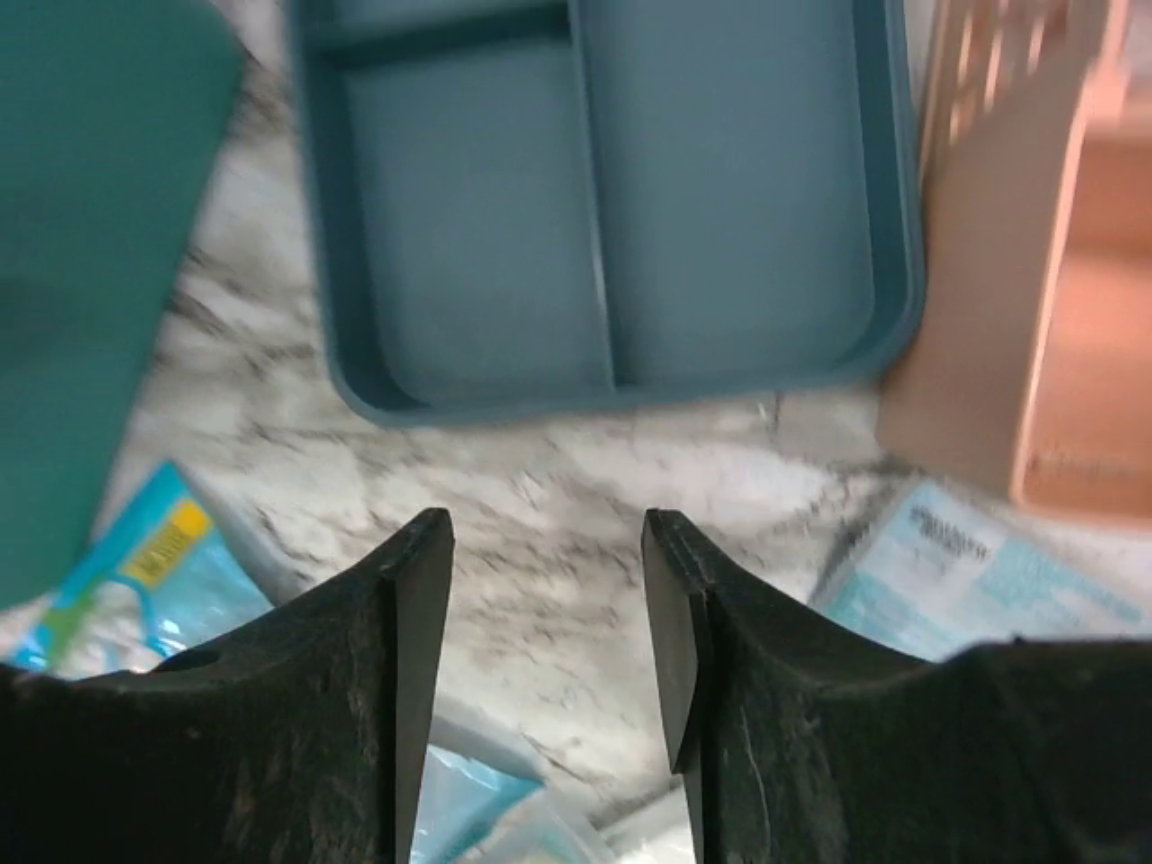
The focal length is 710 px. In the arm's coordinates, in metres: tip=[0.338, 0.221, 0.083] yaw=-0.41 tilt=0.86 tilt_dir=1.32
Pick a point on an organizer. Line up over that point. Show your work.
Organizer: pixel (585, 202)
Spot straight below the gripper: (592, 487)
Error right in the image ~ 0.000 m
Error up in the image ~ 0.083 m
Image right, in the arm's axes = (cos(yaw), sin(yaw)) = (cos(-0.41), sin(-0.41)) = (0.917, -0.399)
Image up, in the arm's axes = (-sin(yaw), cos(yaw)) = (0.399, 0.917)
Move = error right * image right + error up * image up = 0.000 * (0.917, -0.399) + 0.083 * (0.399, 0.917) = (0.033, 0.076) m
Target = tip + move = (0.338, 0.221) + (0.033, 0.076) = (0.371, 0.297) m
Distance to move = sqrt(0.033**2 + 0.076**2) = 0.083 m
Lined up already (within 0.02 m)? 0.083 >= 0.02, so no
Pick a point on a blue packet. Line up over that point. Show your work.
Blue packet: pixel (157, 589)
Spot straight below the gripper: (592, 487)
Error right in the image ~ -0.137 m
Error up in the image ~ -0.033 m
Image right, in the arm's axes = (cos(yaw), sin(yaw)) = (cos(-0.41), sin(-0.41)) = (0.917, -0.399)
Image up, in the arm's axes = (-sin(yaw), cos(yaw)) = (0.399, 0.917)
Move = error right * image right + error up * image up = -0.137 * (0.917, -0.399) + (-0.033) * (0.399, 0.917) = (-0.139, 0.024) m
Target = tip + move = (0.338, 0.221) + (-0.139, 0.024) = (0.199, 0.245) m
Distance to move = sqrt((-0.139)**2 + 0.024**2) = 0.141 m
Lined up already (within 0.02 m)? 0.141 >= 0.02, so no
